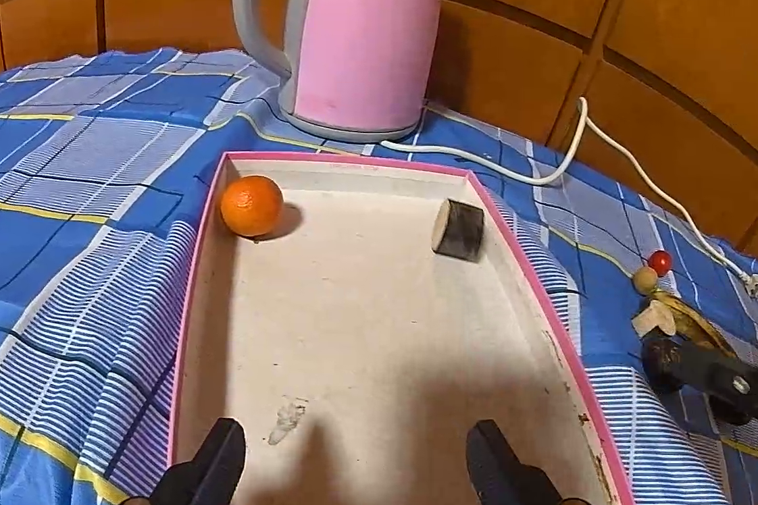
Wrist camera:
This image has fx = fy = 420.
### After mirroring the image horizontally, which of the two has the smaller x coordinate, the red tomato near [659, 260] or the small orange near [250, 204]?
the red tomato

### Suppose you stand behind the camera facing the same way. Which shoulder, left or right, is the red tomato near [659, 260] closer to?
right

### A person stands in front of the camera, facing it. Which of their hands, right or left, is farther from the small orange near [250, 204]?
left

